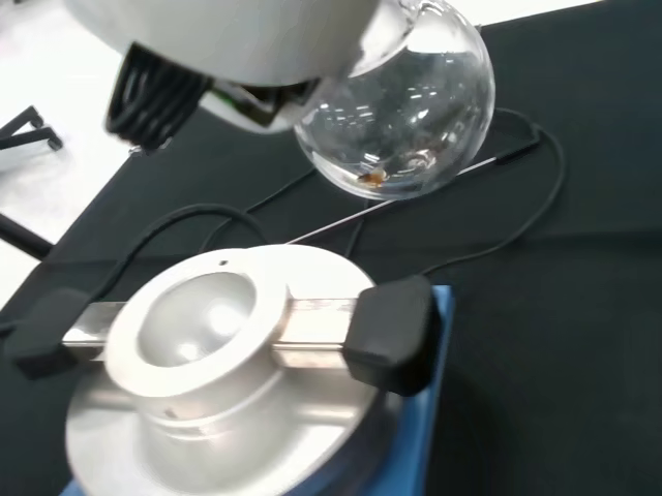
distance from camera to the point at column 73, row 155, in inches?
90.6 in.
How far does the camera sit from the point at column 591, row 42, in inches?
21.3 in.
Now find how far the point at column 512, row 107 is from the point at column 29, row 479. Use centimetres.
42.2 cm.
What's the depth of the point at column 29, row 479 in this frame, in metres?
0.350 m.
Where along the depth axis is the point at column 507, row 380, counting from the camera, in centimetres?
32.2 cm.
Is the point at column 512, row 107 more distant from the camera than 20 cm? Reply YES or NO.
YES.
